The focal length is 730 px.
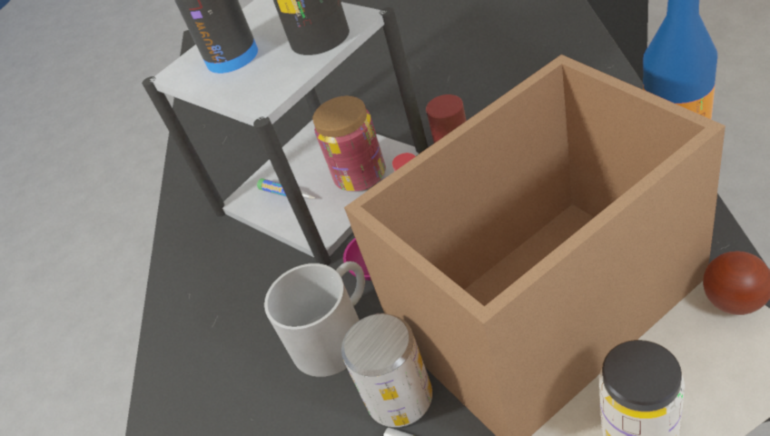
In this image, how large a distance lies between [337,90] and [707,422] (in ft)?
2.575

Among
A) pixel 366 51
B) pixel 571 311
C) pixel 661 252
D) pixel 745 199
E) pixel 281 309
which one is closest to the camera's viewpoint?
pixel 571 311

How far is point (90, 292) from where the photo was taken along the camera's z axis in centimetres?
225.4

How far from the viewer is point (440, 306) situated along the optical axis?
0.643 m

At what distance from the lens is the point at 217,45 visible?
868 mm

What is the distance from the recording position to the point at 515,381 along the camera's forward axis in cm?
66.0

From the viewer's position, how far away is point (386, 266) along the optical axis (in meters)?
0.711

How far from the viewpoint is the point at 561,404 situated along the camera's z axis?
74.7 centimetres

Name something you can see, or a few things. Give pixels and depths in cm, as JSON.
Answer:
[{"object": "jar", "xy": [641, 391], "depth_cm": 62.9}, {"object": "can", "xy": [388, 370], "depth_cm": 70.5}]

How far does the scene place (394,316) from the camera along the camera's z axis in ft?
2.446

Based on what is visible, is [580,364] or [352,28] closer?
[580,364]

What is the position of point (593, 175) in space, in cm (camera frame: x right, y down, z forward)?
(24.5, -5.0, 86.3)

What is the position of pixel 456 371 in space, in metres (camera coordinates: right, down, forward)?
(0.071, 0.153, 0.729)

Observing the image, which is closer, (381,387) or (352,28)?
(381,387)

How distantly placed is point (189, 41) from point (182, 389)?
845 mm

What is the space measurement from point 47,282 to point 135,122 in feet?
2.628

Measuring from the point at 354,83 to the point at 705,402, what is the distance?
0.763 meters

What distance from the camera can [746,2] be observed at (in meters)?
2.497
